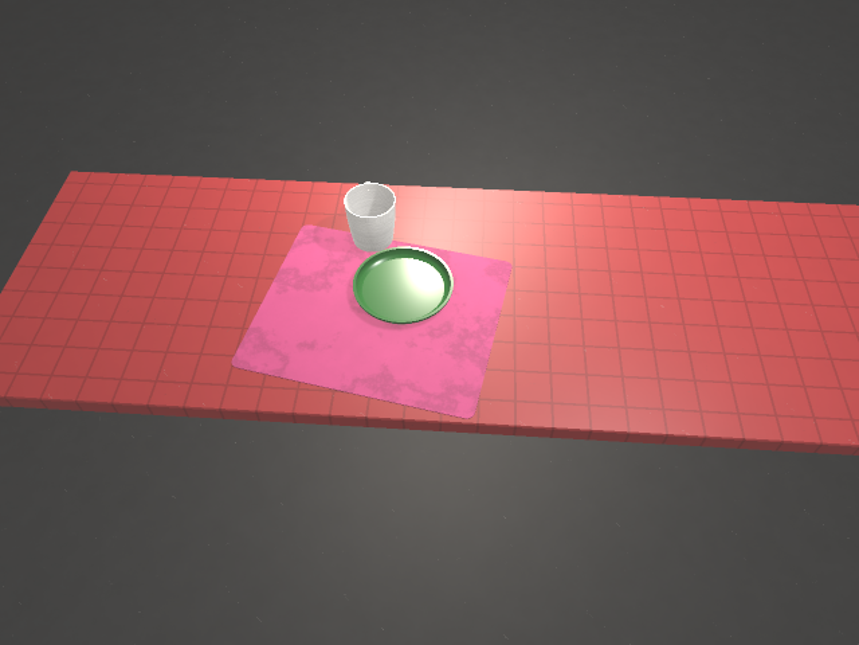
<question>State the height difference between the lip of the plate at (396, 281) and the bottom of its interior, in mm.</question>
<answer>13</answer>
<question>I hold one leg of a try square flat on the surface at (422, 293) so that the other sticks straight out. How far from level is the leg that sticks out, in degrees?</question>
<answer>90</answer>
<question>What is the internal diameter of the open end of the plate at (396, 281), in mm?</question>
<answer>156</answer>
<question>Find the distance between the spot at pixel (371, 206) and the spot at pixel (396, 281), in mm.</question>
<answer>156</answer>
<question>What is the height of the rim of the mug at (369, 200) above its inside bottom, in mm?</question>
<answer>85</answer>
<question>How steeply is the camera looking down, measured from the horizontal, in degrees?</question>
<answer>52</answer>
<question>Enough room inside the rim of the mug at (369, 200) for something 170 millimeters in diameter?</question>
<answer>no</answer>
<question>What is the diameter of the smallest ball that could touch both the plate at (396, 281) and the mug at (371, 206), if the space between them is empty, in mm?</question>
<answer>13</answer>
